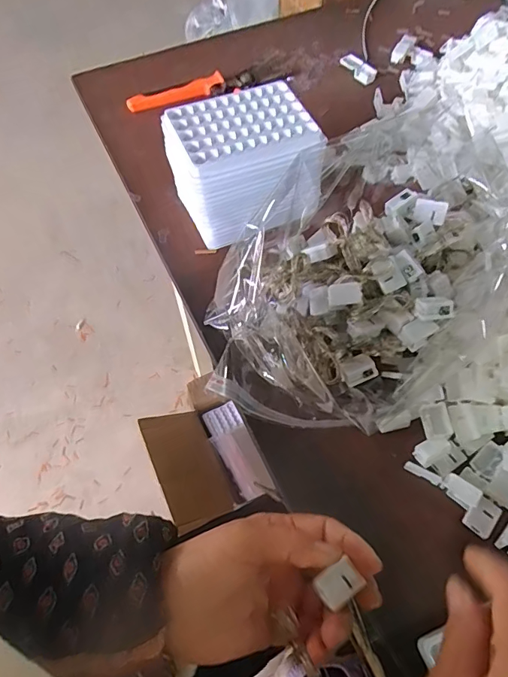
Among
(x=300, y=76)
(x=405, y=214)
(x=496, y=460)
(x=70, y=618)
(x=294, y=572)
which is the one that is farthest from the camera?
(x=300, y=76)

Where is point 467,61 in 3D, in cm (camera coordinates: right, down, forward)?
(24.9, -32.3, 52.3)

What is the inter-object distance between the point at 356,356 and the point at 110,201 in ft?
4.392

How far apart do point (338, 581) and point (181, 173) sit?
0.404 meters

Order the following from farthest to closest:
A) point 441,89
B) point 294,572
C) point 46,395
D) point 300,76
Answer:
point 46,395 > point 300,76 > point 441,89 > point 294,572

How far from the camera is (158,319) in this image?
1.255m

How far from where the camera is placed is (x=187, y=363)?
3.871 ft

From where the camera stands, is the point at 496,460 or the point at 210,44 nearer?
the point at 496,460

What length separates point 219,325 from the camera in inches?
16.03

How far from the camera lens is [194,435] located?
891 mm

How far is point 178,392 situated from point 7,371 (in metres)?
0.472

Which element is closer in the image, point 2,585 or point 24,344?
point 2,585

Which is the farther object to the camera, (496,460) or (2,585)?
(496,460)

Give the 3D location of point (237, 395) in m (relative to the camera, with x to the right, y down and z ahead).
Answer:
(-0.012, 0.042, 0.322)

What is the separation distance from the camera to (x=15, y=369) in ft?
3.888

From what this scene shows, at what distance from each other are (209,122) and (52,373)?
966 mm

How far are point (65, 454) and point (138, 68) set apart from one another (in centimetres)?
86.4

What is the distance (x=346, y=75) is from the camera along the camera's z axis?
2.010 feet

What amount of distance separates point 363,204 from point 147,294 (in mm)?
1014

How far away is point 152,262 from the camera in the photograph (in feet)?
4.431

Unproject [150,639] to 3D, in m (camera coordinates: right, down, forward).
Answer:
(-0.057, 0.167, 0.241)

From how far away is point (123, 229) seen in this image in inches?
55.21

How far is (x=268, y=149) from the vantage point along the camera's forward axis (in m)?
0.402
